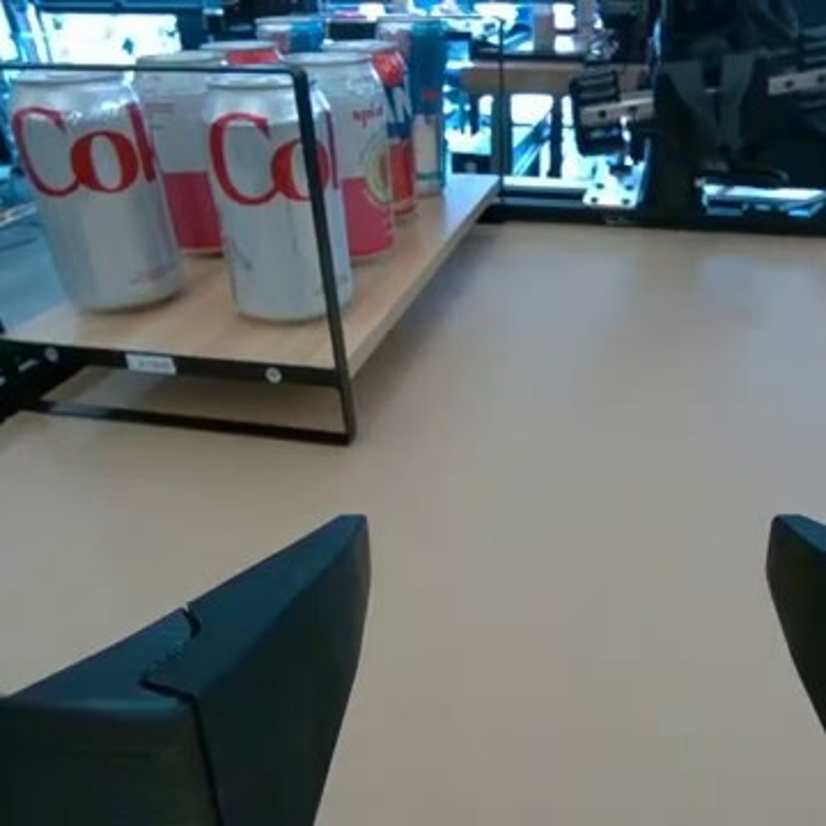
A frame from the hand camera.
Q1. Which would survive longer if the image were gradually cropped from the left: the aluminium can near (79, 129) or the red can near (382, 49)?
A1. The red can

Q2. Is pulling the red can near (382, 49) to the left in the photo a way to move it away from the aluminium can near (79, 129)?
A2. No

